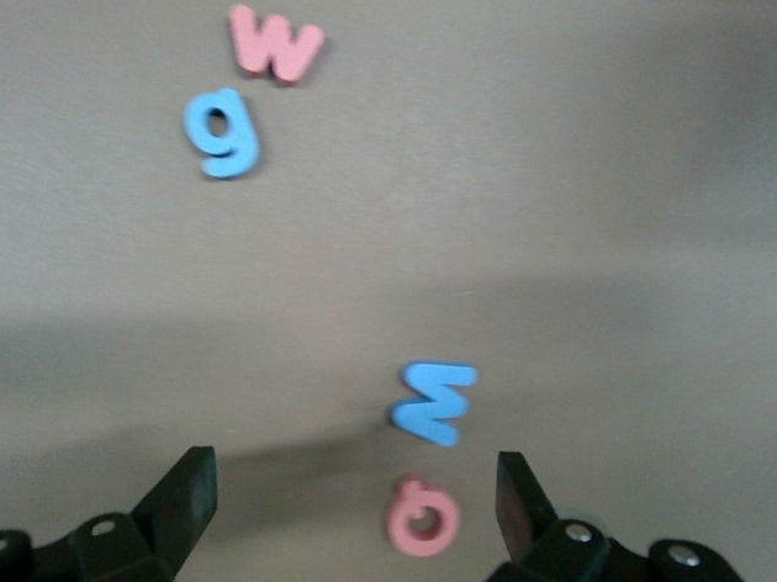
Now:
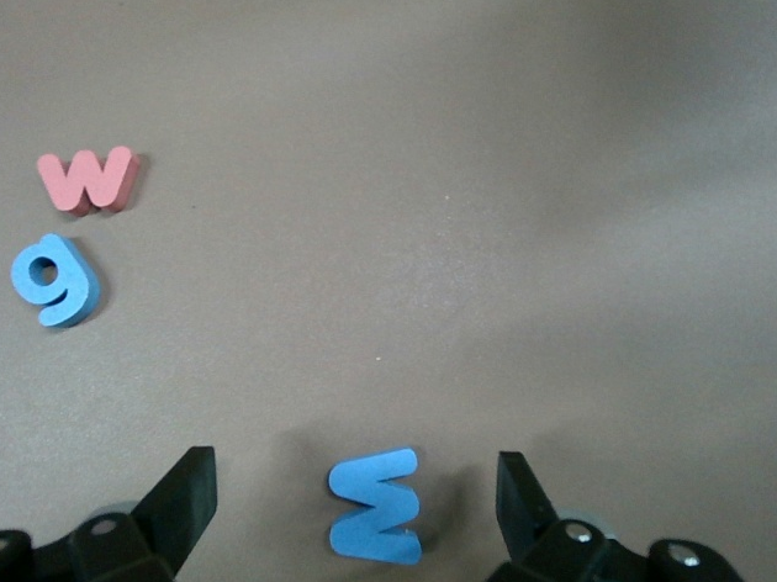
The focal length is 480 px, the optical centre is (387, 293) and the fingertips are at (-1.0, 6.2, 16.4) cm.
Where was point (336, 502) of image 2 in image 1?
[406, 389]
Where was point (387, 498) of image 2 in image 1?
[445, 398]
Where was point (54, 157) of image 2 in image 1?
[249, 11]
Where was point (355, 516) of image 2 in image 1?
[418, 403]
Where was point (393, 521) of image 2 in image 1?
[444, 414]
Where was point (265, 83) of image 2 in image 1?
[453, 10]
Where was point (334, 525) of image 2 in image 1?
[400, 406]
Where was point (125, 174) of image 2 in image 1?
[310, 54]
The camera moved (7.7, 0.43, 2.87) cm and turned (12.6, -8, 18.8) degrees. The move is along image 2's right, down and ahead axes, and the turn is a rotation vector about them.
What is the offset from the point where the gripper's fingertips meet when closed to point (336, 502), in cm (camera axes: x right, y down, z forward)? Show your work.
In image 1: (406, 389)
Lens distortion: small
With the camera's turn undone = (406, 389) rotated by (-12.6, 8, -18.8) degrees = (528, 483)
Disparity in x = 528 − 336 = 192 px
Pixels from centre = 528 − 387 = 141 px
Depth = (focal length × move right − pixels from centre × move ahead) ÷ disparity = (480 × 7.7 − 141 × 2.87) ÷ 192 = (3696 − 404.67) ÷ 192 = 3291.33 ÷ 192 = 17.1 cm
Right of the camera = (x − centre x) × depth ÷ focal length = (336 − 387) × 17.1 ÷ 480 = -1.8 cm
Down from the camera = (y − centre y) × depth ÷ focal length = (502 − 293) × 17.1 ÷ 480 = 7.4 cm
Offset = (right, down, depth) − fingertips = (-1.8, 7.4, 17.1) − (-1.0, 6.2, 16.4) = (-0.8, 1.2, 0.7) cm
Between the fingers? maybe
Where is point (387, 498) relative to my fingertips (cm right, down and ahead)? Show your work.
In image 1: (445, 398)
Lens distortion: small
With the camera's turn undone = (445, 398) rotated by (-12.6, 8, -18.8) degrees = (573, 480)
Disparity in x = 573 − 387 = 186 px
Pixels from centre = 573 − 387 = 186 px
Depth = (focal length × move right − pixels from centre × move ahead) ÷ disparity = (480 × 7.7 − 186 × 2.87) ÷ 186 = (3696 − 533.82) ÷ 186 = 3162.18 ÷ 186 = 17.0 cm
Right of the camera = (x − centre x) × depth ÷ focal length = (387 − 387) × 17.0 ÷ 480 = 0.0 cm
Down from the camera = (y − centre y) × depth ÷ focal length = (498 − 293) × 17.0 ÷ 480 = 7.3 cm
Offset = (right, down, depth) − fingertips = (0.0, 7.3, 17.0) − (-1.0, 6.2, 16.4) = (1.0, 1.1, 0.6) cm
Between the fingers? maybe
